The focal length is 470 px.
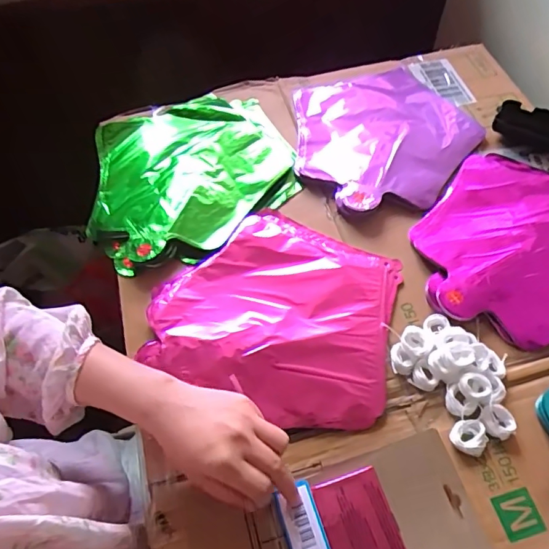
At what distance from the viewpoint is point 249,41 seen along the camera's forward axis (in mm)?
860

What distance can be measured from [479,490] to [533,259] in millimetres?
245

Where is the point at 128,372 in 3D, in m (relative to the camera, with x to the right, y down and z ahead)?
(-0.125, 0.084, 0.401)

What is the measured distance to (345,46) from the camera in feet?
3.148

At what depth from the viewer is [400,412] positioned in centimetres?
42.9

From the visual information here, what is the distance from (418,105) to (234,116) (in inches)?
9.97

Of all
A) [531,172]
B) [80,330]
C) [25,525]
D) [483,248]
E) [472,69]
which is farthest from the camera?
[472,69]

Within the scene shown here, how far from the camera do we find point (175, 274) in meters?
0.509

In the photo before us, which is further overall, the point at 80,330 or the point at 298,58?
the point at 298,58

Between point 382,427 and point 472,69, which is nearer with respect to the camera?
point 382,427

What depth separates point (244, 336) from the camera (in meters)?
0.455

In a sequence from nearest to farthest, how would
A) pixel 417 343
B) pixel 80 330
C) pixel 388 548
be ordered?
1. pixel 388 548
2. pixel 80 330
3. pixel 417 343

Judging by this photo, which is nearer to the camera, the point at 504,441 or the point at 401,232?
the point at 504,441

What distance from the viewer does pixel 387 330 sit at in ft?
1.509

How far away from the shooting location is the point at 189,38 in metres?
0.818

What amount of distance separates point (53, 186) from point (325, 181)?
0.850 meters

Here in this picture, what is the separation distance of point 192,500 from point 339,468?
0.424 ft

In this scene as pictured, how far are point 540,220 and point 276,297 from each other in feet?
1.032

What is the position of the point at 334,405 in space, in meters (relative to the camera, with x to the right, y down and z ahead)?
(0.054, 0.118, 0.420)

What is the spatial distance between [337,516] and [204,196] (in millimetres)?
366

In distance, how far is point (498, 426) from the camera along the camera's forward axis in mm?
410

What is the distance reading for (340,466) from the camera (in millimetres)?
405

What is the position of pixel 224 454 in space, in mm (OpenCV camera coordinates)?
(-37, 135, 349)
